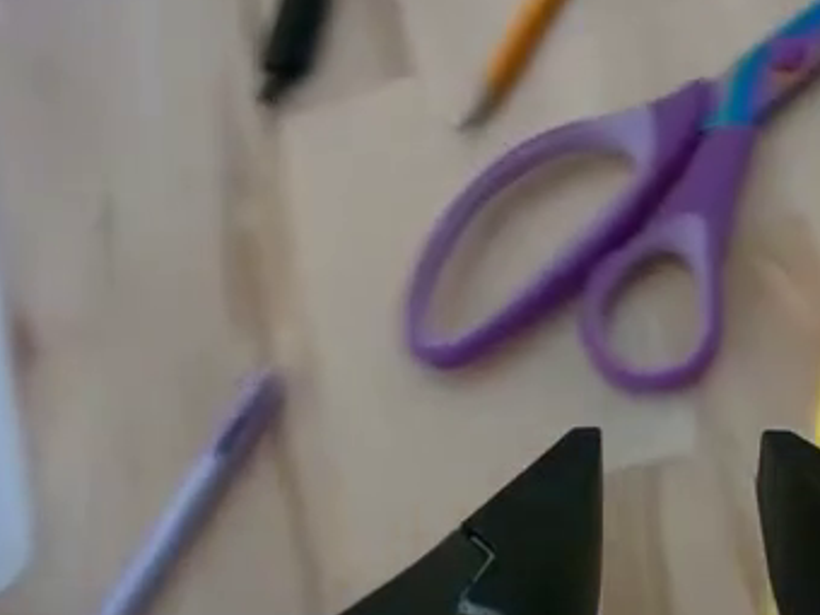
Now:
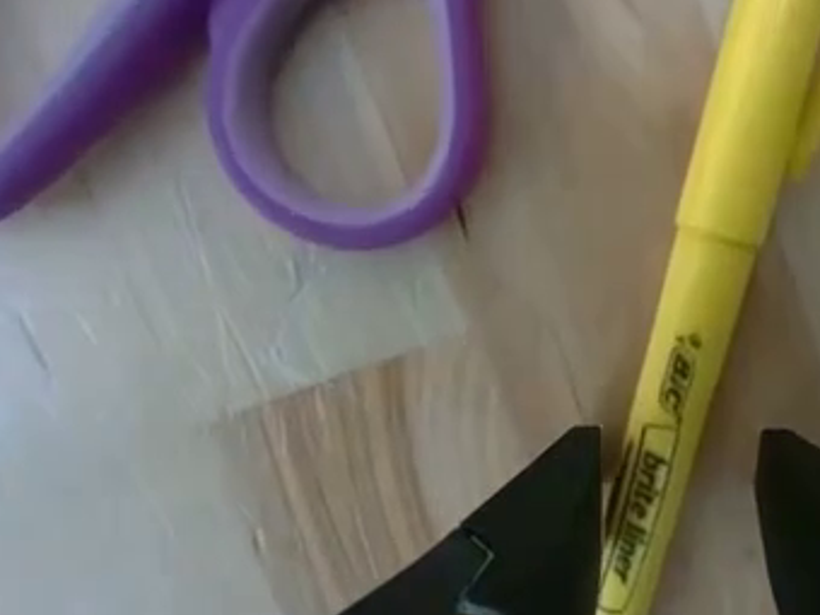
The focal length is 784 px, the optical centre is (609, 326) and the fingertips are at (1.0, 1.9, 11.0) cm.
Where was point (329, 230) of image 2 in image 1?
[631, 378]
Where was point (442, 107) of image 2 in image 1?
[699, 320]
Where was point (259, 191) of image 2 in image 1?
[599, 356]
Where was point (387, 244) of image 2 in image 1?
[661, 389]
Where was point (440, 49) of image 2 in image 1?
[700, 293]
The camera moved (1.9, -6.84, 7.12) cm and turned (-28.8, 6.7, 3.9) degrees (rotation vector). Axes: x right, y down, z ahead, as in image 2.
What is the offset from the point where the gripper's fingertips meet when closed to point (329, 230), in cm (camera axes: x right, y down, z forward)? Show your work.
Same point in image 1: (631, 378)
Lens distortion: small
Without the rotation = (631, 378) rotated by (28.8, -6.7, -3.9) degrees = (524, -39)
Parallax in y = -39 - 230 = -269 px
Pixels from centre = -39 - 326 = -365 px
Depth = (focal length * move down - pixels from centre * move ahead) / parallax = (784 * (-6.84) - (-365) * 7.12) / (-269) = (-5362.56 - (-2598.8)) / (-269) = -2763.76 / (-269) = 10.3 cm
Right of the camera = (x - centre x) * depth / focal length = (329 - 609) * 10.3 / 784 = -3.7 cm
Down from the camera = (y - centre y) * depth / focal length = (230 - 326) * 10.3 / 784 = -1.3 cm
From the fingertips = (right, down, depth) - fingertips = (-3.7, -1.3, 10.3) - (1.0, 1.9, 11.0) = (-4.7, -3.2, -0.7) cm
Would closing now pinch that exact spot? no
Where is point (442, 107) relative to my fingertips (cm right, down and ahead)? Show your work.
Same point in image 1: (699, 320)
Lens distortion: small
Without the rotation = (699, 320) rotated by (28.8, -6.7, -3.9) degrees = (596, -115)
Parallax in y = -115 - 107 = -222 px
Pixels from centre = -115 - 326 = -441 px
Depth = (focal length * move down - pixels from centre * move ahead) / parallax = (784 * (-6.84) - (-441) * 7.12) / (-222) = (-5362.56 - (-3139.92)) / (-222) = -2222.64 / (-222) = 10.0 cm
Right of the camera = (x - centre x) * depth / focal length = (442 - 609) * 10.0 / 784 = -2.1 cm
Down from the camera = (y - centre y) * depth / focal length = (107 - 326) * 10.0 / 784 = -2.8 cm
From the fingertips = (right, down, depth) - fingertips = (-2.1, -2.8, 10.0) - (1.0, 1.9, 11.0) = (-3.1, -4.7, -1.0) cm
Would closing now pinch that exact spot? no
